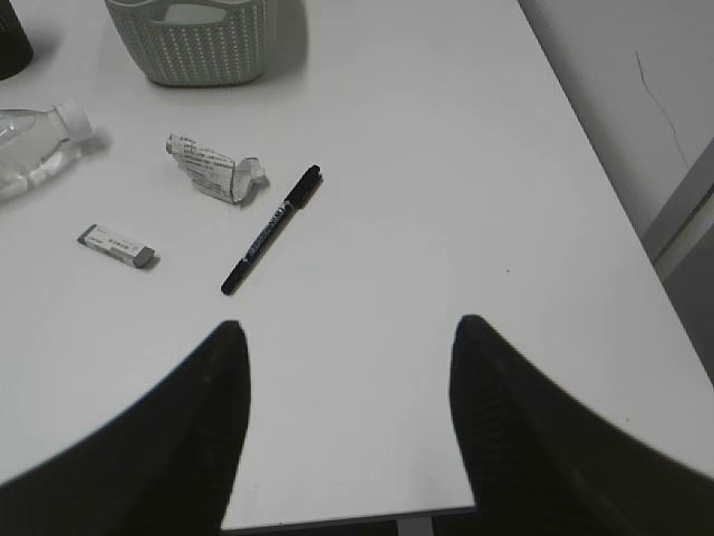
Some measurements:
(1) How far must the fingertips go to be at the black pen? Give it in centimetres. Just the number.
Solution: 32.6
